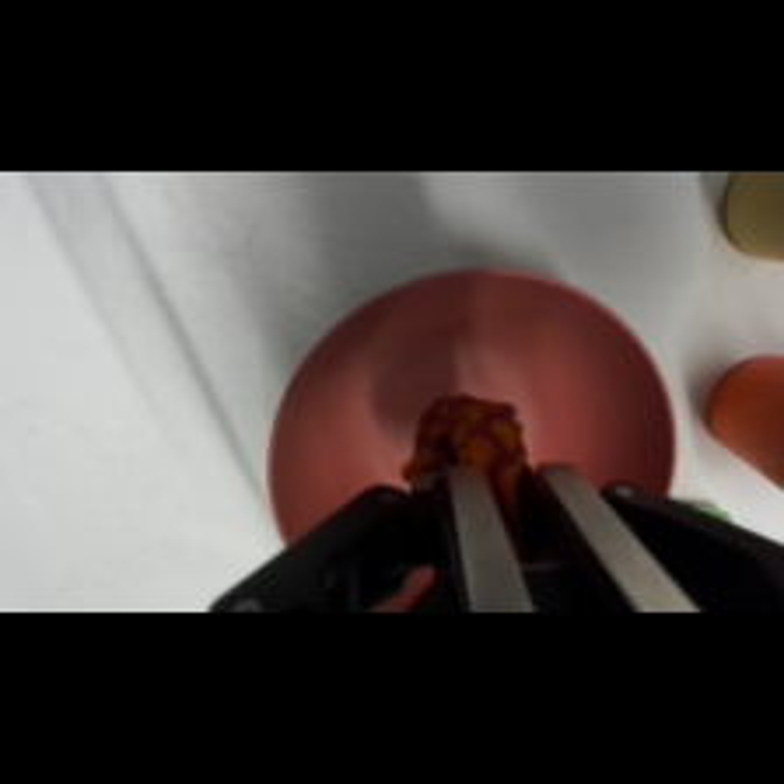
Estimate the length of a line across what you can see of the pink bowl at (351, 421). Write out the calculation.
Real size: about 15.6 cm
Opposite edges: (278, 419), (656, 369)
Size in pixels = sqrt((656 - 278)^2 + (419 - 369)^2) = 381 px
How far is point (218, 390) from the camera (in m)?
0.232
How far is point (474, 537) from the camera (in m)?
0.085
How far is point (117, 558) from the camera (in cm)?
25.7
